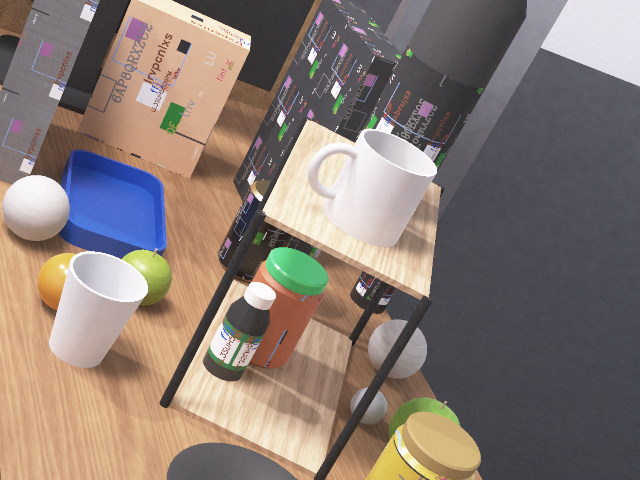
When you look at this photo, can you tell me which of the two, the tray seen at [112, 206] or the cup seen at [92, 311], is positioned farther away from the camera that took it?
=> The tray
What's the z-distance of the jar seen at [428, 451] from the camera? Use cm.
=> 104 cm
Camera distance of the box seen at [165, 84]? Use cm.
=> 151 cm
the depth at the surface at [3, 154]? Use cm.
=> 133 cm
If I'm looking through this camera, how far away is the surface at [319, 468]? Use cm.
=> 113 cm
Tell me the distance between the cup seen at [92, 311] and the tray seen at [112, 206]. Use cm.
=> 35 cm
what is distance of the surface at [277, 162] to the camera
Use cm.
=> 153 cm
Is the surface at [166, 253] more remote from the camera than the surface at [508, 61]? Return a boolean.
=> False
